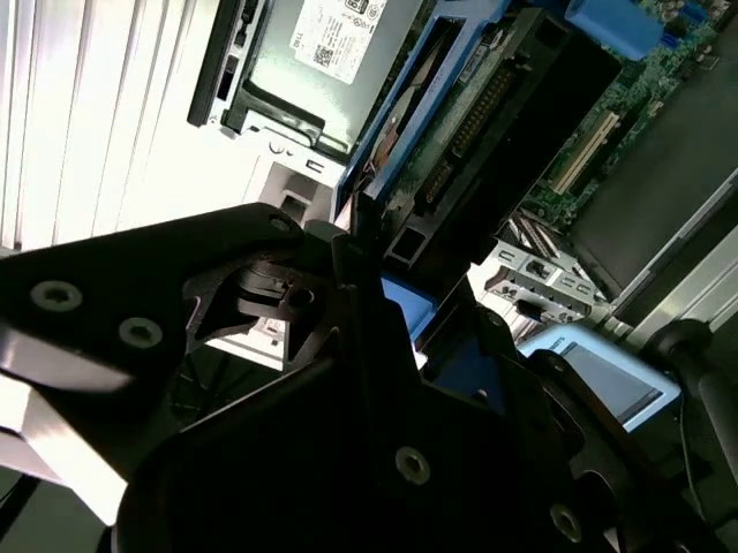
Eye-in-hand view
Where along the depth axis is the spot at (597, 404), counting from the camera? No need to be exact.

4 inches

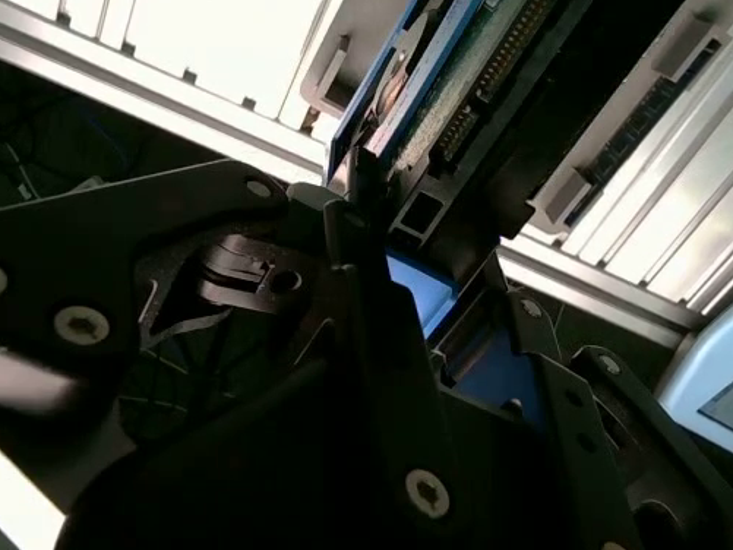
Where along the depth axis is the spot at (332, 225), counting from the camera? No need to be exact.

4 inches

